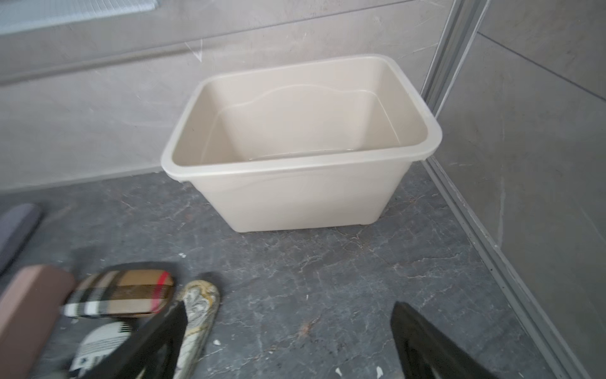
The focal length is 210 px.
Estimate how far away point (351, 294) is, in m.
0.296
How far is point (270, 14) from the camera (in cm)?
33.2
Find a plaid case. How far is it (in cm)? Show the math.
Position in the image: (133, 292)
Edges: (71, 294), (172, 292)
Size in the image = √((172 - 71)² + (294 - 292)²) = 101 px
True size ≈ 14.6 cm
Distance = focal length × true size / size in the image = 210 × 14.6 / 101 = 30.4 cm
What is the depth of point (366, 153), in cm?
21.6
